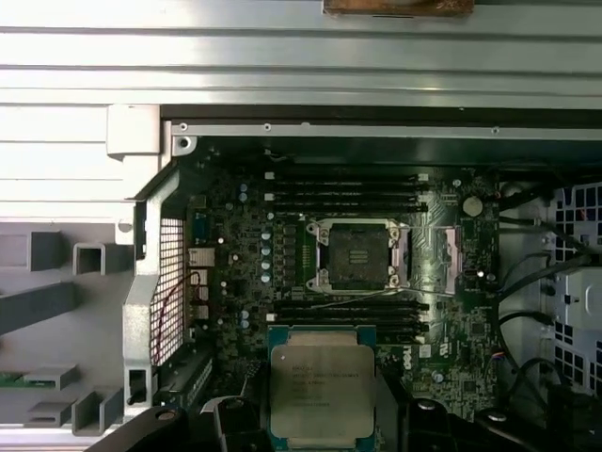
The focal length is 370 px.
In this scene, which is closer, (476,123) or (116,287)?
(476,123)

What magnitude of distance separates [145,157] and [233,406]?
164 millimetres

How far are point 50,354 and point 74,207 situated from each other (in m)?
0.154

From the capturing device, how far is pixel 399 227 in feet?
1.208

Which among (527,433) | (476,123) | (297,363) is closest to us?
(527,433)

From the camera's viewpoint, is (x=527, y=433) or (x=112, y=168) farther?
(x=112, y=168)

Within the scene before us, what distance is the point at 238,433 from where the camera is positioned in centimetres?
9.4

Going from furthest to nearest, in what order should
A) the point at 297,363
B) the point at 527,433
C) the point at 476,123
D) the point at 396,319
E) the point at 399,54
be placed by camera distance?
the point at 399,54, the point at 396,319, the point at 476,123, the point at 297,363, the point at 527,433

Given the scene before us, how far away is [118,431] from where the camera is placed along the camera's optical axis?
0.311 feet

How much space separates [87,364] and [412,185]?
38.0 centimetres

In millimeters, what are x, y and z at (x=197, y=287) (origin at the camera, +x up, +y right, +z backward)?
(-53, -97, -352)

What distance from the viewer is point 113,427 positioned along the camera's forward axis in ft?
1.183

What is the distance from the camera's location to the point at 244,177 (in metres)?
0.371

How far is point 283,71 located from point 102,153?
21.0cm

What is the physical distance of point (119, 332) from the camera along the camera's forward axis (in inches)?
15.11

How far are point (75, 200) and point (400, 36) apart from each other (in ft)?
1.262

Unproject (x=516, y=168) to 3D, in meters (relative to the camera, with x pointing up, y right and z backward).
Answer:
(0.065, 0.224, -0.382)

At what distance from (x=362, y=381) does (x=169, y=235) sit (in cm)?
20.4

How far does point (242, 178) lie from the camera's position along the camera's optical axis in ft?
1.218

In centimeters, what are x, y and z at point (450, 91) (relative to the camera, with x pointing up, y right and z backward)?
(14.8, 16.0, -39.4)

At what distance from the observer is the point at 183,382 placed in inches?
11.04

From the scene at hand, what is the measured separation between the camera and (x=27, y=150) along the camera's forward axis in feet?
1.272
